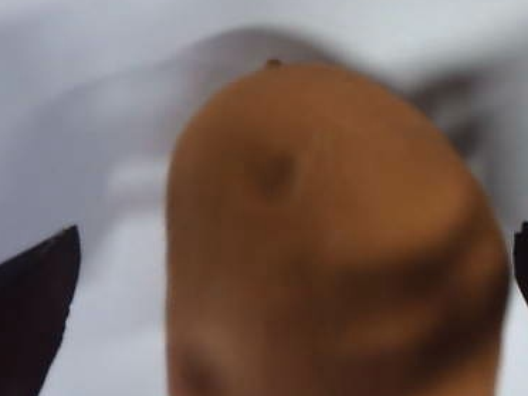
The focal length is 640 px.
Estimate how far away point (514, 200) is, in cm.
17.0
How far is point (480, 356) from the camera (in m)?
0.11
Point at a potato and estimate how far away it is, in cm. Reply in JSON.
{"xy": [332, 273], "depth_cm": 10.4}
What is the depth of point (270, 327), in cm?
10.7
